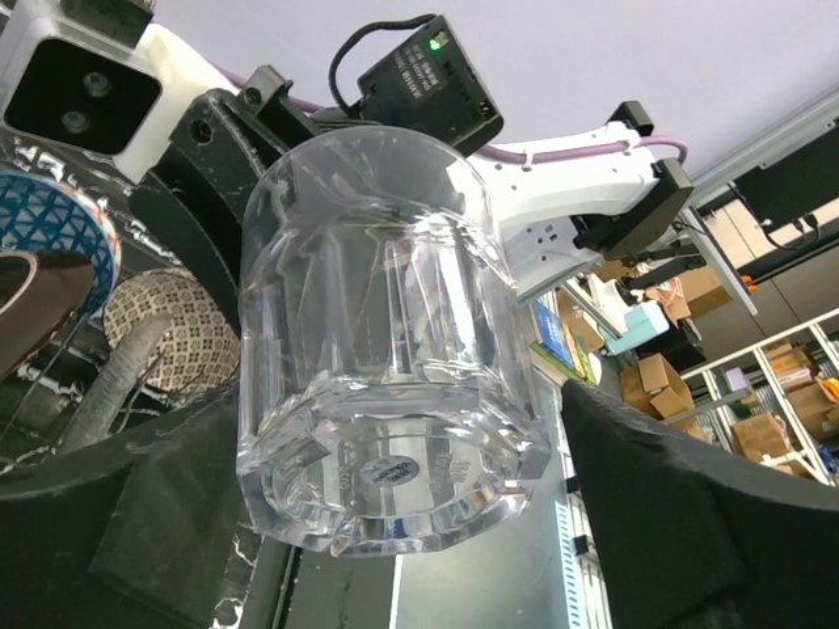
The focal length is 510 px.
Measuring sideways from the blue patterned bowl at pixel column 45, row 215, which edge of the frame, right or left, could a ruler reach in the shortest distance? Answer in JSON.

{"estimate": "left"}

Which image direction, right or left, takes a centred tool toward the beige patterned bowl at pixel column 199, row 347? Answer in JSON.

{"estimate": "left"}

